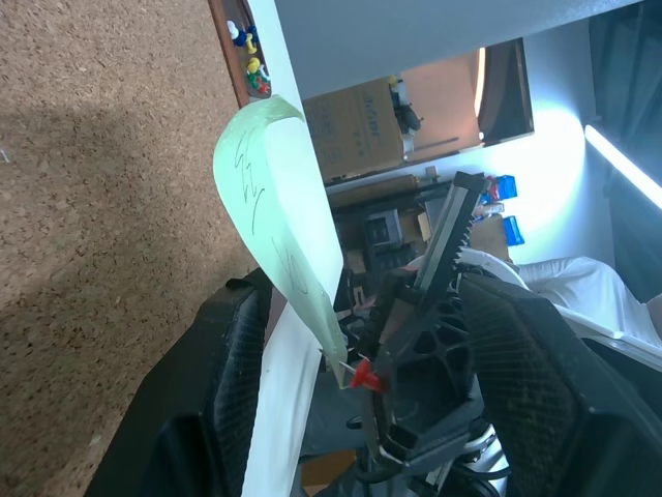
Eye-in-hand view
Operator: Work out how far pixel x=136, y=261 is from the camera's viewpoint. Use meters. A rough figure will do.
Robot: Roughly 0.12 m from the viewpoint.
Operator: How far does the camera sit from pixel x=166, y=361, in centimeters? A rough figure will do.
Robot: That's 7 cm.
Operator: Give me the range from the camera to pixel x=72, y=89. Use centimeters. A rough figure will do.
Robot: I'd estimate 11 cm.
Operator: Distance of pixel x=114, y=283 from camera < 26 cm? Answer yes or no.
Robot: yes
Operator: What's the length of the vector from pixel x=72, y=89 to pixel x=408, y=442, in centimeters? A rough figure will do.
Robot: It's about 14 cm.
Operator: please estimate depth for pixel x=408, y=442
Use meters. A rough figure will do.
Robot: Roughly 0.11 m from the viewpoint.
